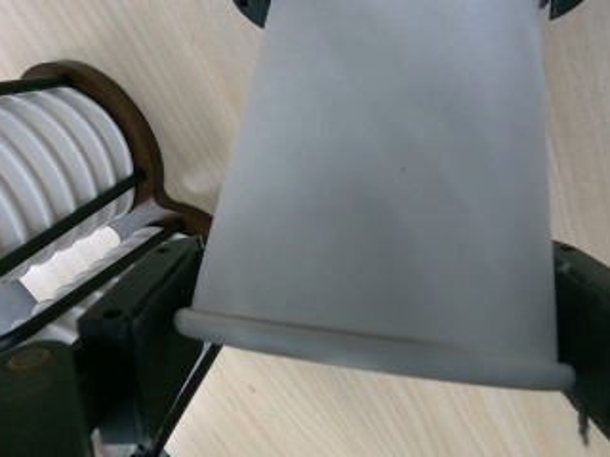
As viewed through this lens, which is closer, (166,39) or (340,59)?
(340,59)

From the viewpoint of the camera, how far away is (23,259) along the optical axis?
19.0cm

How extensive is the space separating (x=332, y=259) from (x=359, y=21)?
43mm

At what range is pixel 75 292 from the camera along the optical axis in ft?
0.652

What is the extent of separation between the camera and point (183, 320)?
0.230 feet

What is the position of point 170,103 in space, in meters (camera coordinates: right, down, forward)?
(-0.074, -0.069, 0.231)

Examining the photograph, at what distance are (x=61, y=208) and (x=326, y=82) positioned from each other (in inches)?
7.32

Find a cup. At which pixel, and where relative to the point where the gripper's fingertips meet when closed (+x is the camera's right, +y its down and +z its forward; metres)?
[387, 191], offset (-0.002, -0.013, -0.050)

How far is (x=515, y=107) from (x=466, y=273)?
0.030 m

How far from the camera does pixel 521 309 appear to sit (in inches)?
2.34

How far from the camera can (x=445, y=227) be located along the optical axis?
0.198ft

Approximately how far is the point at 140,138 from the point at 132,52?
4.5 cm

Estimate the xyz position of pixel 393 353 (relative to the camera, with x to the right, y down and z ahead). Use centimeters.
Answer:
(1.2, 1.7, 5.6)

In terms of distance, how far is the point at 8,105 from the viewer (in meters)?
0.205

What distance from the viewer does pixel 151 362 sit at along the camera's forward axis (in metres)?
0.069

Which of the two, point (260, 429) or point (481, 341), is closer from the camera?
point (481, 341)

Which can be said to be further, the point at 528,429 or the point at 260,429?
the point at 260,429

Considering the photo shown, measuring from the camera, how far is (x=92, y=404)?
67 millimetres
